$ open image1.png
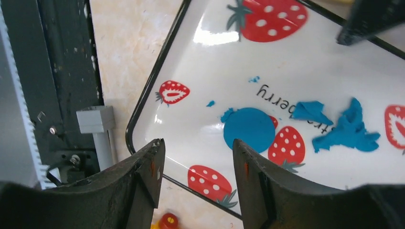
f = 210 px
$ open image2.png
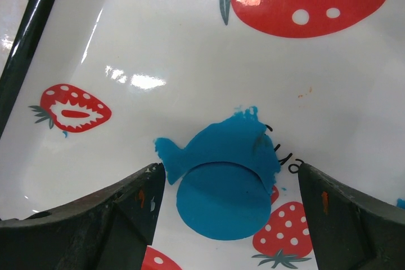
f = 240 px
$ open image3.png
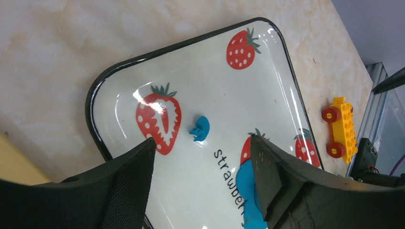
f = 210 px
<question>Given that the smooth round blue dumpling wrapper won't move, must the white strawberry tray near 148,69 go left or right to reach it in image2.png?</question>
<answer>right</answer>
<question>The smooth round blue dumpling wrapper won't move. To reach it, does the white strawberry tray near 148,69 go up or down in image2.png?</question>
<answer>down</answer>
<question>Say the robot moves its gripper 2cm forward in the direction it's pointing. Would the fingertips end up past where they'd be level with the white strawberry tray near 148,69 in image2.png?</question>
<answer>No.</answer>
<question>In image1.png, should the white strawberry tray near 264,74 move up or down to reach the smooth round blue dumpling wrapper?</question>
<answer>down</answer>
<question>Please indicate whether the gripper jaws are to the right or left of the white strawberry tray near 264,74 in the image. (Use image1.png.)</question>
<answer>left</answer>
